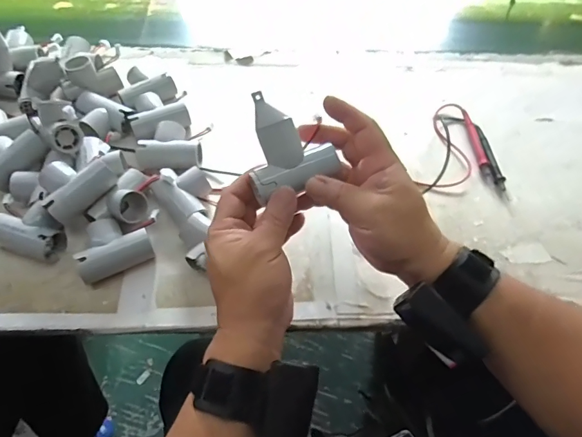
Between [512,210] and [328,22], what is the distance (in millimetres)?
437

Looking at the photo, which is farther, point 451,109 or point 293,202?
point 451,109

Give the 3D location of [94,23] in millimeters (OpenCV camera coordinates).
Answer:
(-329, -326, 679)

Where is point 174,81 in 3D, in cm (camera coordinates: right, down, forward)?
(-16.3, -19.2, 56.9)

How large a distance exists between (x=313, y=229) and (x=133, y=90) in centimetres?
30.7

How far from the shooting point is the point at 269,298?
31.6 cm

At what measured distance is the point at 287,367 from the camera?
0.294 metres

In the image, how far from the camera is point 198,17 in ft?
2.312

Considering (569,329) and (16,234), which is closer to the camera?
(569,329)

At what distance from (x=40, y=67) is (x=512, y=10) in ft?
2.618

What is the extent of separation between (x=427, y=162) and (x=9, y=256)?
51.1 cm

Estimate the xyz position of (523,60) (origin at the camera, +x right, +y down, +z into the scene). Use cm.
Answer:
(38.3, -25.9, 66.3)

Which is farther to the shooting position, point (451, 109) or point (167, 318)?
point (451, 109)

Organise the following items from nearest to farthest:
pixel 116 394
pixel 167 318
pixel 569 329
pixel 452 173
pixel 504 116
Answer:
pixel 569 329
pixel 167 318
pixel 452 173
pixel 504 116
pixel 116 394

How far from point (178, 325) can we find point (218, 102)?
322 mm

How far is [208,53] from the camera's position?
63.8 centimetres

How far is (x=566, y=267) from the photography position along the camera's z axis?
0.457 m

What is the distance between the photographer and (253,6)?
0.733 m

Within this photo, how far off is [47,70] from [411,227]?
1.735ft

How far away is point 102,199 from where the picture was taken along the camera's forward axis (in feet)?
1.468

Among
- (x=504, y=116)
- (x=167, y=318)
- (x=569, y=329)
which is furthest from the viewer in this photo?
(x=504, y=116)

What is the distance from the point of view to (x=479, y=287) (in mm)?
314

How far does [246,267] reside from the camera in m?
0.313
